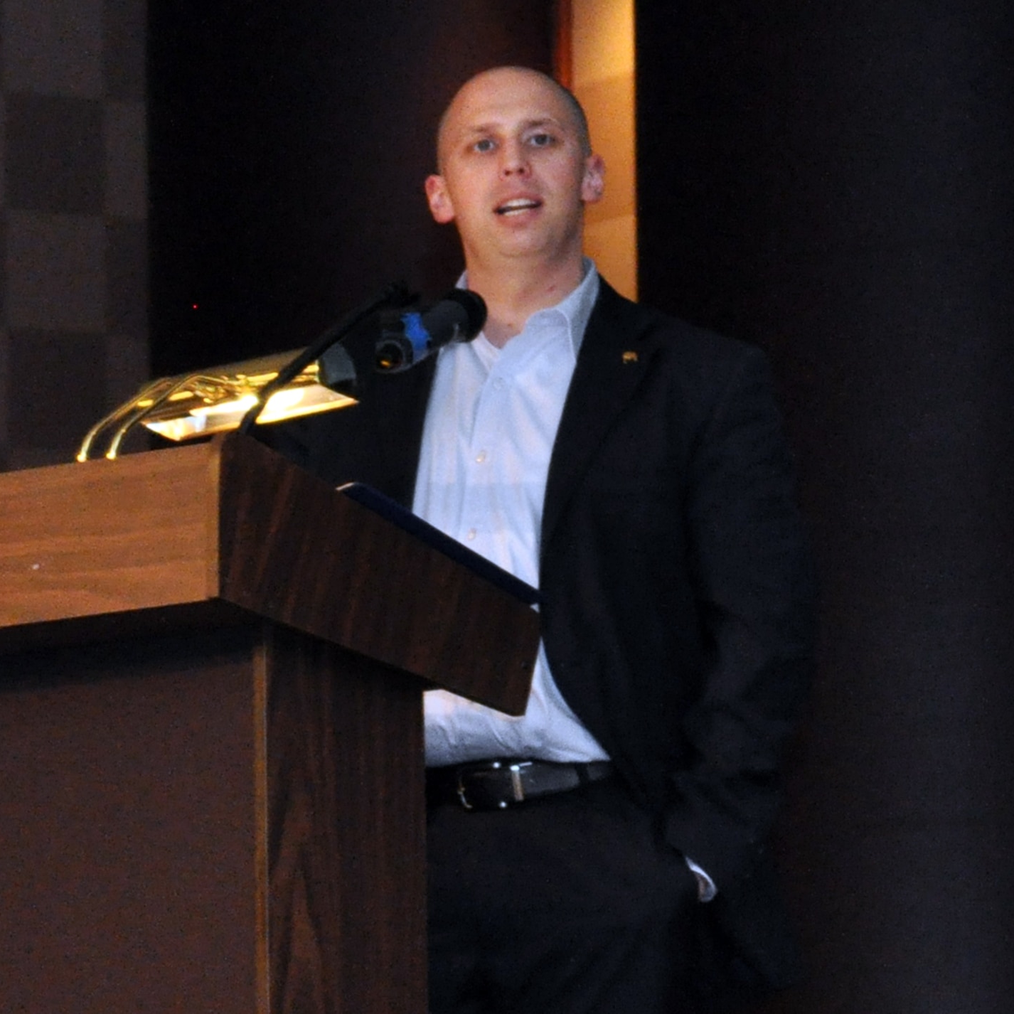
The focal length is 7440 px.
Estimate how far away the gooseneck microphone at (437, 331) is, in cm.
696.3
